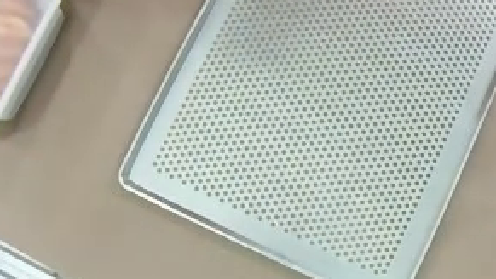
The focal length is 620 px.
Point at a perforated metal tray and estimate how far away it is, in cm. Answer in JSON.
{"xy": [312, 121], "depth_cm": 61.1}
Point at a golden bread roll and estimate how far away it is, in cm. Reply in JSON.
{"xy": [2, 31], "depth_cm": 58.2}
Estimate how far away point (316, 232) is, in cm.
60.4
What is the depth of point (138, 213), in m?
0.600
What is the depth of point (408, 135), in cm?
61.3
